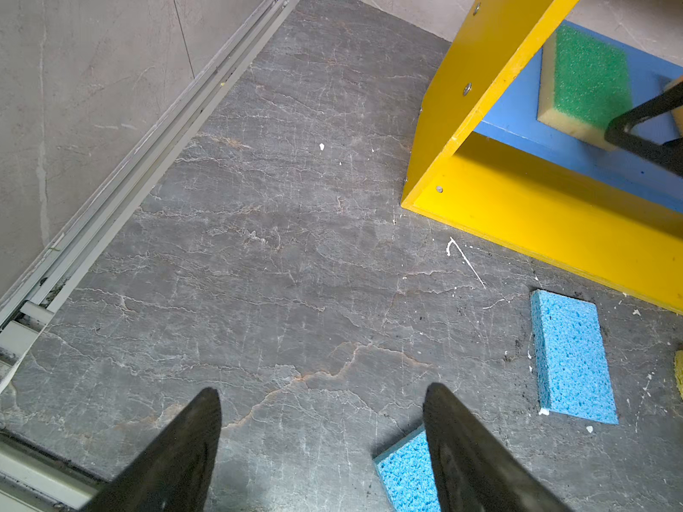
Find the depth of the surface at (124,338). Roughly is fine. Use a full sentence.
In this image, the depth of the surface at (124,338) is roughly 10 in.
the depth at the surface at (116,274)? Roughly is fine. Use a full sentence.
Relative to the camera, the surface at (116,274) sits at a depth of 11 in.
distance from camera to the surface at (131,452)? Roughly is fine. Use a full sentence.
The picture puts the surface at (131,452) at a depth of 9 in.
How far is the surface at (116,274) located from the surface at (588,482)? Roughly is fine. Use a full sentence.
The distance from the surface at (116,274) to the surface at (588,482) is 20 in.
